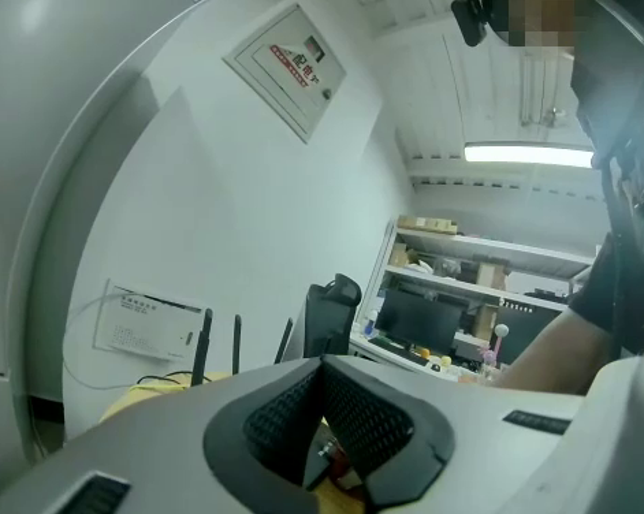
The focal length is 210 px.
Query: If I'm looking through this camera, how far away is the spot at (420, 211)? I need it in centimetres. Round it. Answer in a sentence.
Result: The distance between the lens and the spot at (420, 211) is 257 centimetres.
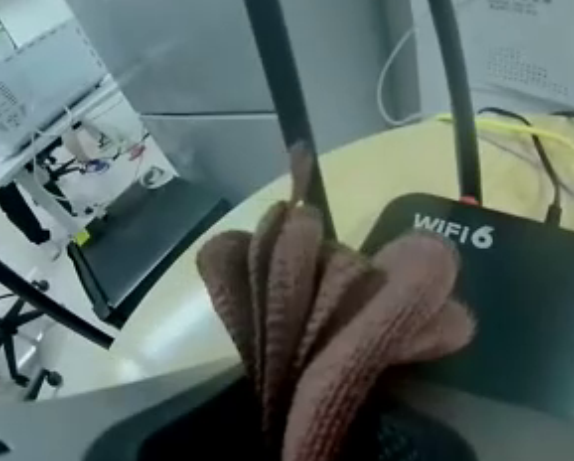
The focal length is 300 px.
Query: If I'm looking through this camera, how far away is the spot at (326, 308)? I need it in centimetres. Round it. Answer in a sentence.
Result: The distance between the lens and the spot at (326, 308) is 9 centimetres.
